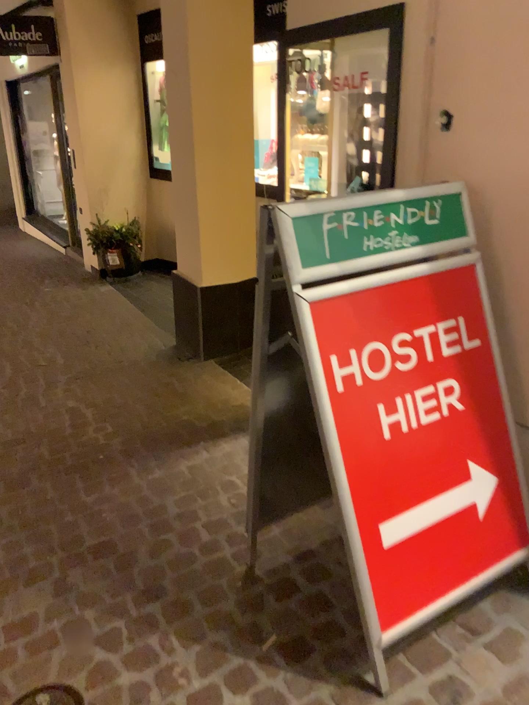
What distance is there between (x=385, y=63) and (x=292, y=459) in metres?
1.44

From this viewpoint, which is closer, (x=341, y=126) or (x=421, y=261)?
(x=421, y=261)

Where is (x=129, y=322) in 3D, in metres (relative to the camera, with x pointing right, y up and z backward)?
(-1.08, 0.18, -4.72)

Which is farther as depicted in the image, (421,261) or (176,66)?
(176,66)

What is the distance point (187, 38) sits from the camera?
10.1 feet

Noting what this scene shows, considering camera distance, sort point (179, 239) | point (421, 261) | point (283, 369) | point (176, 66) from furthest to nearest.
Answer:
point (179, 239) → point (176, 66) → point (283, 369) → point (421, 261)

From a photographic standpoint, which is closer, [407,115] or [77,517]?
[407,115]

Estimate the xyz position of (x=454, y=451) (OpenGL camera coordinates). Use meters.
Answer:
(0.50, -0.28, -1.51)

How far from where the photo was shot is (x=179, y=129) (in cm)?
328

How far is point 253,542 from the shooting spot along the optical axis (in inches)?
79.7

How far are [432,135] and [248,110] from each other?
1.90 meters

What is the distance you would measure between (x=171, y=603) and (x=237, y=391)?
5.33 ft

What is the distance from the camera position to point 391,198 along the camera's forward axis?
4.78ft

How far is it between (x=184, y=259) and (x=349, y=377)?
235 centimetres

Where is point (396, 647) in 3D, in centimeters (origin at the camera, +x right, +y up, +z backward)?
(33, -76, -146)

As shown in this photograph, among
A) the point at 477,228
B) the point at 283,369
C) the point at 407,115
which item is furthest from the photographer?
the point at 283,369

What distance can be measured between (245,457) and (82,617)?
38.5 inches

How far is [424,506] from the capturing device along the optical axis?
1.46m

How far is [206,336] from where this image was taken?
12.1 feet

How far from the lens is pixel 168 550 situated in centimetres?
202

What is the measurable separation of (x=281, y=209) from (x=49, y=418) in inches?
89.8

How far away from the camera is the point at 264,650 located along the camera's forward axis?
158cm

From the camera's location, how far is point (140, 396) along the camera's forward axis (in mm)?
3318
